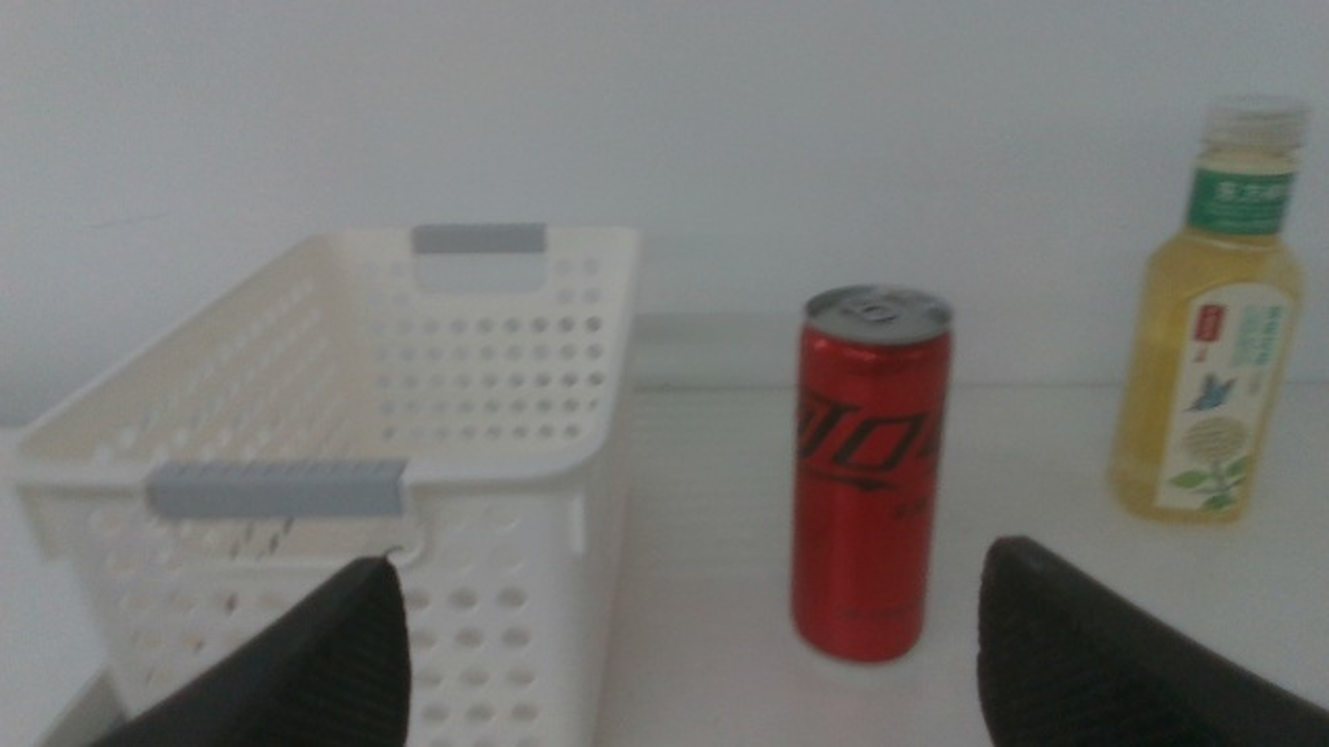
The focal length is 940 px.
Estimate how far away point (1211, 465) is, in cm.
46.1
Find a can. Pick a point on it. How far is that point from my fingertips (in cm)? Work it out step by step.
Where the fingertips would meet: at (704, 604), depth ~ 11.9 cm
Can: at (873, 478), depth ~ 34.1 cm
Forward = object depth - fingertip depth = 34.1 - 11.9 = 22.2 cm
Right of the fingertips ~ 6.8 cm
Down from the fingertips ~ 0.8 cm
Distance = sqrt(forward**2 + right**2 + down**2) = sqrt(22.2**2 + 6.8**2 + 0.8**2) = 23.2 cm
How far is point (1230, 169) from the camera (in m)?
0.418
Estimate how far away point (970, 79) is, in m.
0.556
